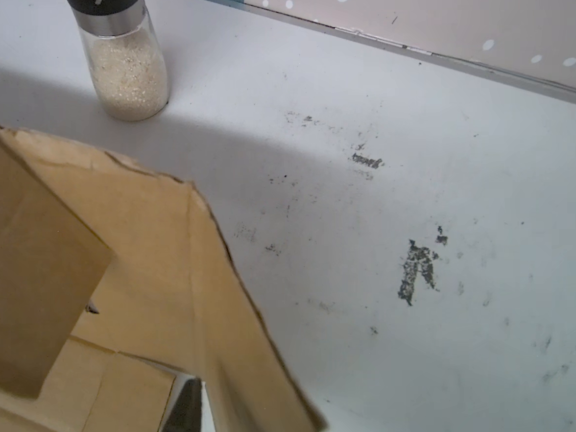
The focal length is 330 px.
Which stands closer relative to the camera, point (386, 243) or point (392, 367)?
point (392, 367)

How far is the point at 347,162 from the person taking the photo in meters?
0.293

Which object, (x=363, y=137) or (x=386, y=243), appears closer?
(x=386, y=243)

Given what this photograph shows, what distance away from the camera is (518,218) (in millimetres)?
299

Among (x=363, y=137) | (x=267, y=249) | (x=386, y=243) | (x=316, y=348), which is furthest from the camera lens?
(x=363, y=137)

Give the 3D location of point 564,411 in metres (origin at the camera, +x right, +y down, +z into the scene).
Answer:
(0.168, 0.113, 0.239)

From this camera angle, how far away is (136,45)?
222 millimetres

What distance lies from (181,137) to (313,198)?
4.82 inches

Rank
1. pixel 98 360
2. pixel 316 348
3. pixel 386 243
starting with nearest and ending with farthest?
pixel 98 360 → pixel 316 348 → pixel 386 243

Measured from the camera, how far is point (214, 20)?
0.344 metres

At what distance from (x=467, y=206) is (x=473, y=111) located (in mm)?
105

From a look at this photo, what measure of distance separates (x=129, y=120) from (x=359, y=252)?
0.704 ft

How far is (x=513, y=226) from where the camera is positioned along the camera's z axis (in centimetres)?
29.4

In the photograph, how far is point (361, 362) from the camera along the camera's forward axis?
22.7cm

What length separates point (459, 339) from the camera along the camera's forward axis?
0.808 ft

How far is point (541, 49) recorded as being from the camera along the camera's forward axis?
1.254 ft

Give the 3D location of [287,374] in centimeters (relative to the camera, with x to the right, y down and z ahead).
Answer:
(-0.1, 3.0, 6.9)

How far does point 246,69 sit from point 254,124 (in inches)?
2.62

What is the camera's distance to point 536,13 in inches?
14.07

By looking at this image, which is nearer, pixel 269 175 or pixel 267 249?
pixel 267 249

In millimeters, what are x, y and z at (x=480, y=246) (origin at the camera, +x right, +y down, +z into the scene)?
(144, 21, 281)

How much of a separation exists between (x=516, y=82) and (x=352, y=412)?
362 mm

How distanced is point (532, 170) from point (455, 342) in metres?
0.172
